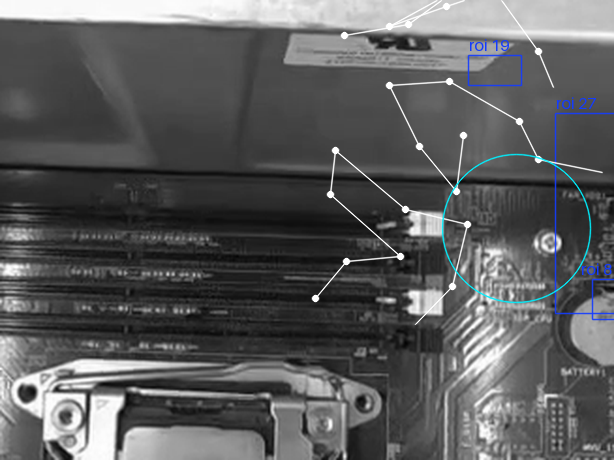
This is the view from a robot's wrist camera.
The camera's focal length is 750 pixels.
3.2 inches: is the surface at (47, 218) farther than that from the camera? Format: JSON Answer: {"estimate": true}
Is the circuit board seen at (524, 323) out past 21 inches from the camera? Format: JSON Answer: {"estimate": false}
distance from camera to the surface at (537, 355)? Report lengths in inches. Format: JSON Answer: {"estimate_in": 8.7}
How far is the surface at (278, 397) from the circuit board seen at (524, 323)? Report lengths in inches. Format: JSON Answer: {"estimate_in": 2.9}
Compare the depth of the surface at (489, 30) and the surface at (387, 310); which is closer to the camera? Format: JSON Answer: {"estimate": "surface at (489, 30)"}
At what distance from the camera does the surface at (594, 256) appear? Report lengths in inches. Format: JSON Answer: {"estimate_in": 8.8}
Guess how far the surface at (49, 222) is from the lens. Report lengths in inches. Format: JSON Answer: {"estimate_in": 8.0}
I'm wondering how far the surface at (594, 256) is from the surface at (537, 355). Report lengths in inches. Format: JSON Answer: {"estimate_in": 1.3}
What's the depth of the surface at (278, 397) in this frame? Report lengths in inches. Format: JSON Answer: {"estimate_in": 8.0}
